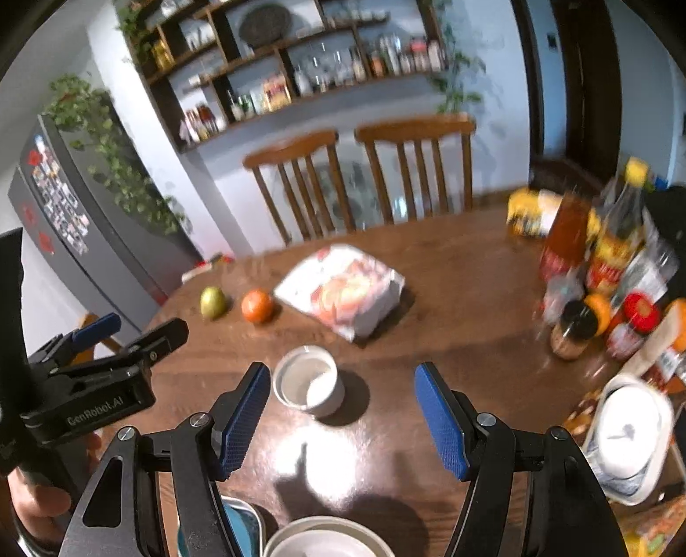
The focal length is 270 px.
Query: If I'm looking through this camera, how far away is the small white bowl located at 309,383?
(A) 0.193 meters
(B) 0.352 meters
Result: B
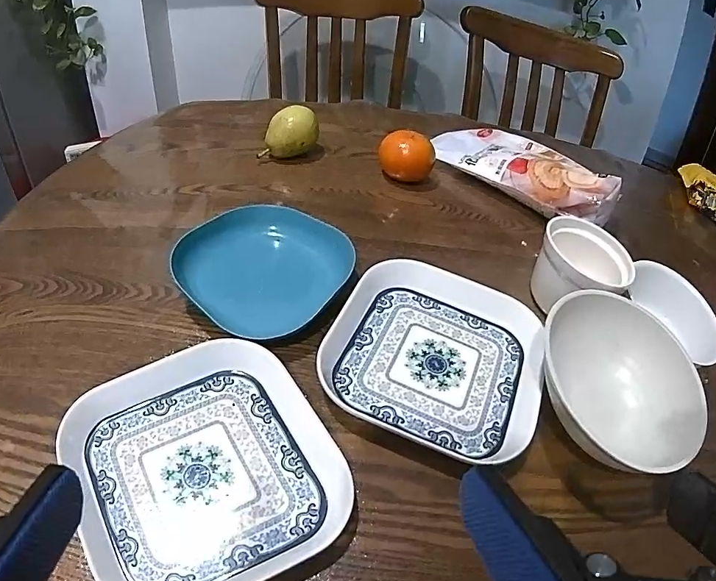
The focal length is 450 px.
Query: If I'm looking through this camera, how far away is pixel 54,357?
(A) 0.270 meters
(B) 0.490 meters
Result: A
